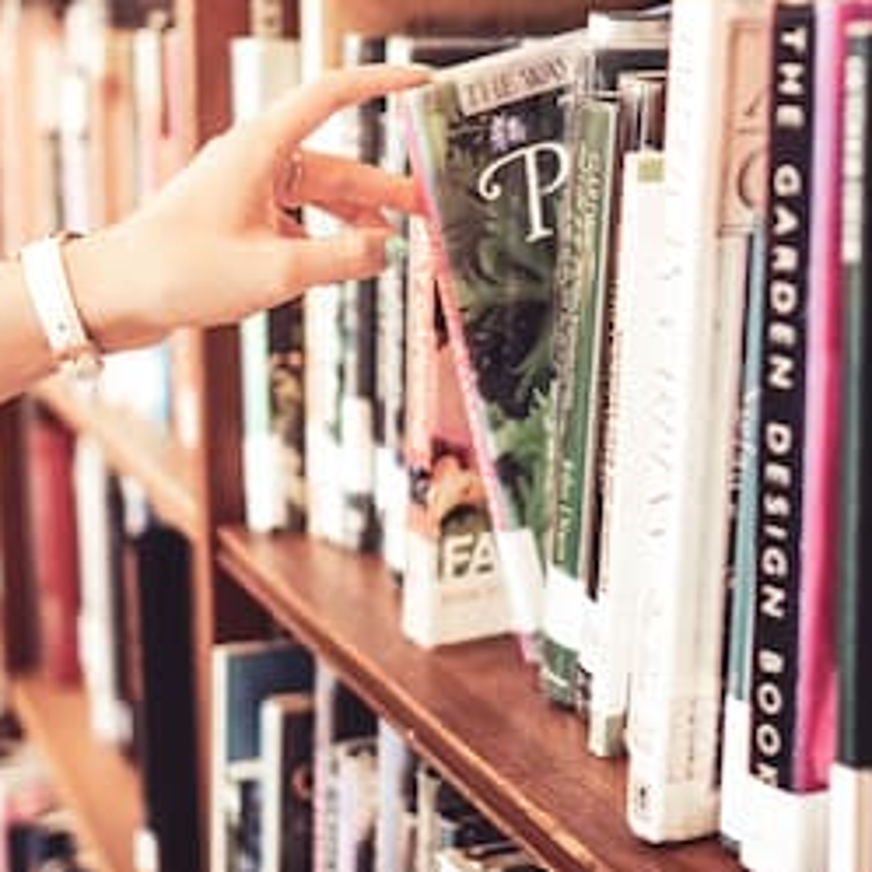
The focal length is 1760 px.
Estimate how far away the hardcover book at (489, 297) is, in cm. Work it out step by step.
Edge pixels: (575, 30), (524, 638)
Actual size ≈ 31.8 cm
Size in the image = √((575 - 524)² + (638 - 30)²) = 610 px
Depth = focal length × actual size / size in the image = 1760 × 31.8 / 610 = 91.8 cm
